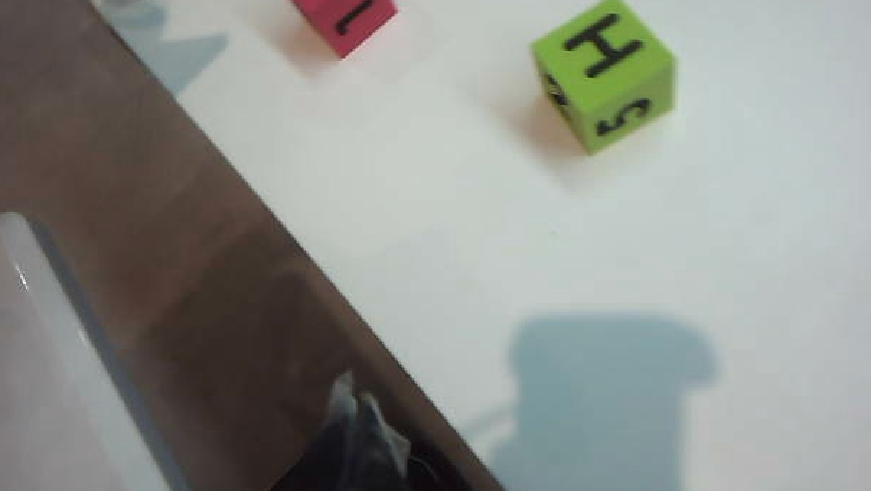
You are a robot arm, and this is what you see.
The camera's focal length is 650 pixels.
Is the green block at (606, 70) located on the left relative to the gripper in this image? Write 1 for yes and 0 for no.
0

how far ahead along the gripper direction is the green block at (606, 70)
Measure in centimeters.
23.7

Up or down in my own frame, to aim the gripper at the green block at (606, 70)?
down

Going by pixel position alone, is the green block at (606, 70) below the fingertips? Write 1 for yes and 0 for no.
0

